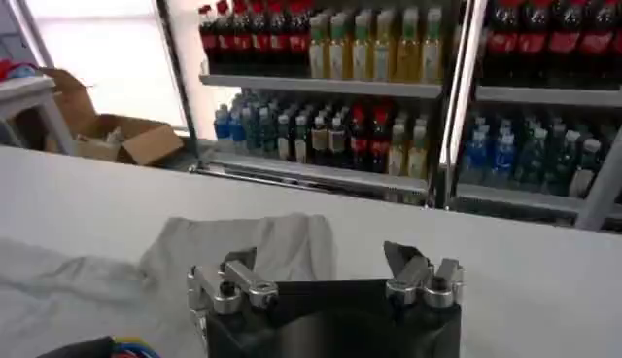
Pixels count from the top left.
I'm wondering how far point 45,43 is from point 401,121. (in centimeters)
=> 269cm
depth from camera for point 123,50
(in centimeters)
=> 210cm
What distance separates point 45,43 from the camera? (in centimeters)
=> 232cm
